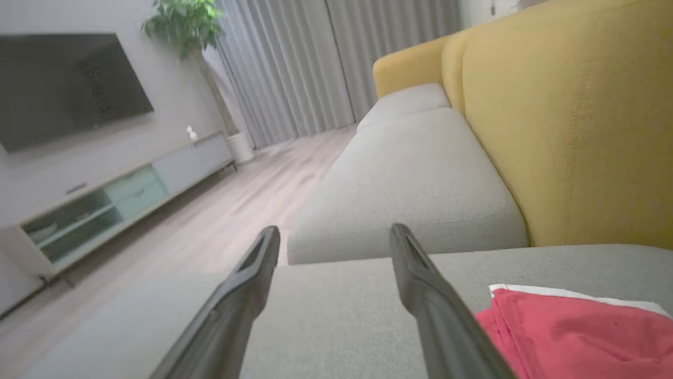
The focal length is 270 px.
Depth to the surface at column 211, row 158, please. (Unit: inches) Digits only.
114.3

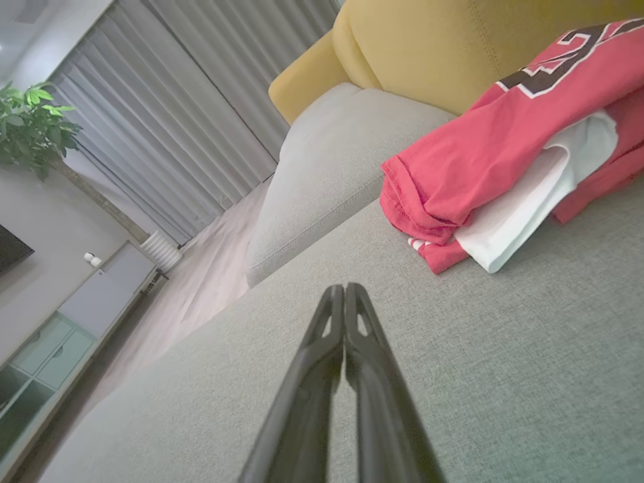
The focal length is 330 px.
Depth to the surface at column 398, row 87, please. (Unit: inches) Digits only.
44.7

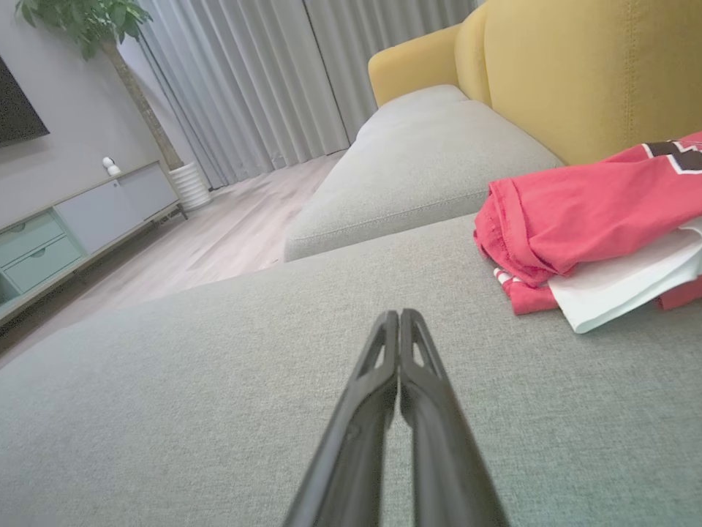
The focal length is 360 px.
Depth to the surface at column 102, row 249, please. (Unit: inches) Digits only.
93.8

